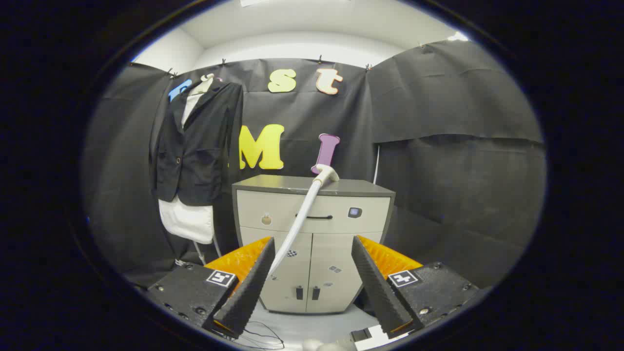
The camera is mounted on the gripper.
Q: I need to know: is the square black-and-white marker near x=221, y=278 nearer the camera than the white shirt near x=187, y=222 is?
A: Yes.
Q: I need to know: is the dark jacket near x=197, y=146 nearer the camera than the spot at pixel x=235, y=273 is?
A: No.
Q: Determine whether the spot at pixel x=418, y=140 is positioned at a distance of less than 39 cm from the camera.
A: No.
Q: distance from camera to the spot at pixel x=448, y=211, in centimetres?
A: 47.0 cm.
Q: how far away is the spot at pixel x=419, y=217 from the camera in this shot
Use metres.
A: 0.635 m.
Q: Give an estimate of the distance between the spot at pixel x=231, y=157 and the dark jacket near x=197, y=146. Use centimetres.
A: 16.2 cm.
